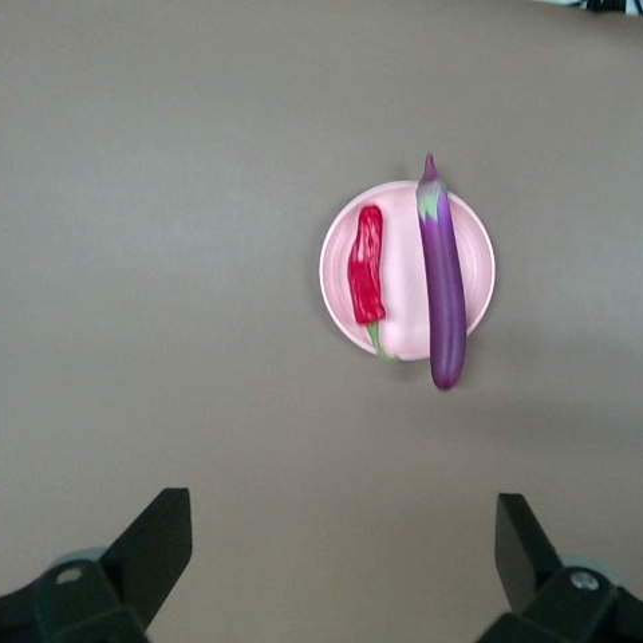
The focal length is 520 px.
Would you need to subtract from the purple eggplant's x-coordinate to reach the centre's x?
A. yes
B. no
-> A.
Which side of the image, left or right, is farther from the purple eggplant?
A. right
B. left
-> B.
